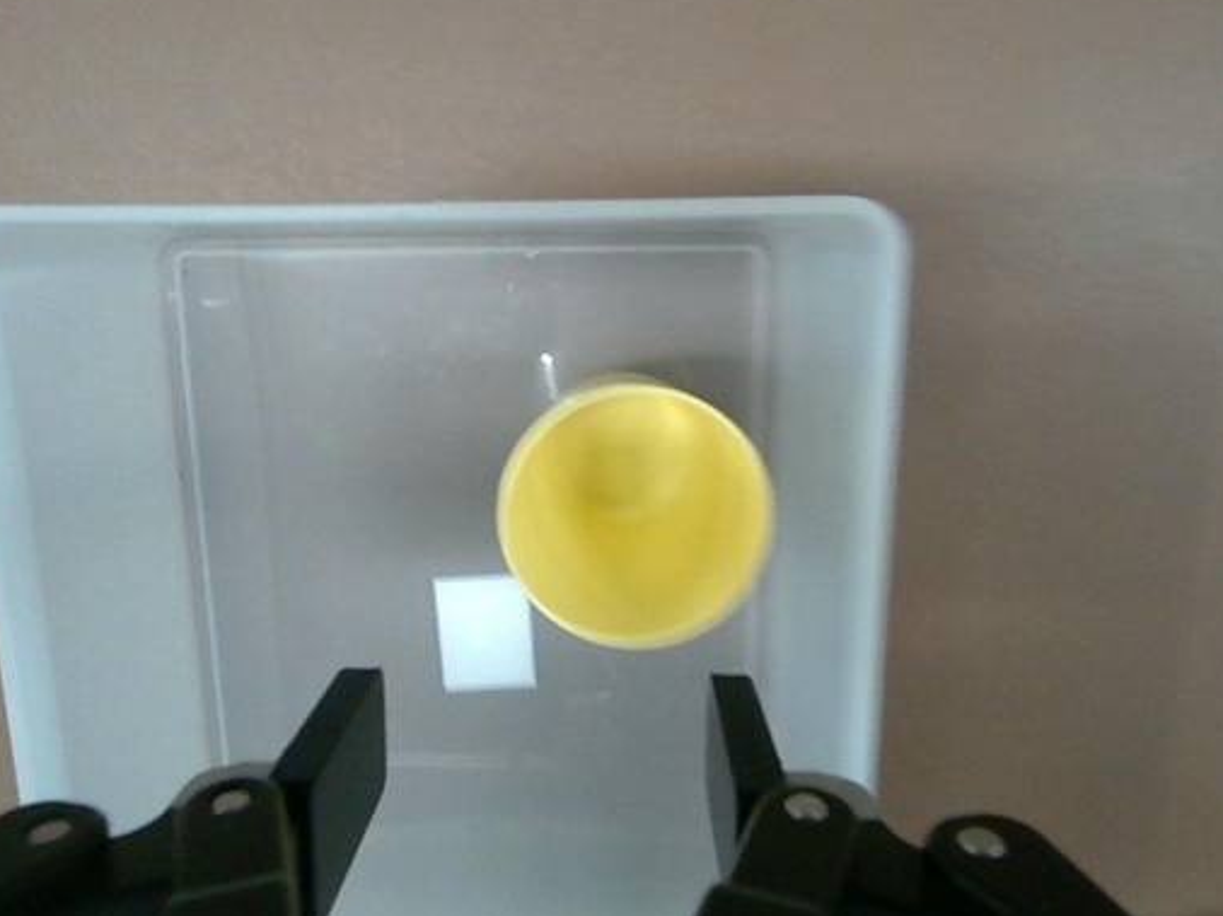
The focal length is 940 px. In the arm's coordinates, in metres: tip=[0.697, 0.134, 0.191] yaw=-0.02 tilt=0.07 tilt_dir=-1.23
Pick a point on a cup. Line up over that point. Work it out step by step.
Cup: pixel (634, 511)
Spot straight below the gripper: (562, 520)
Gap right in the image ≈ 0.025 m
Gap up in the image ≈ -0.007 m
Image right, in the arm's axes = (cos(yaw), sin(yaw)) = (cos(-0.02), sin(-0.02)) = (1.000, -0.020)
Image up, in the arm's axes = (-sin(yaw), cos(yaw)) = (0.020, 1.000)
Move = gap right × image right + gap up × image up = 0.025 × (1.000, -0.020) + (-0.007) × (0.020, 1.000) = (0.025, -0.007) m
New position = tip + move = (0.697, 0.134) + (0.025, -0.007) = (0.722, 0.127) m
Length of the move = √(0.025² + (-0.007)²) = 0.026 m
Lined up already (within 0.02 m)? 0.026 ≥ 0.02, so no
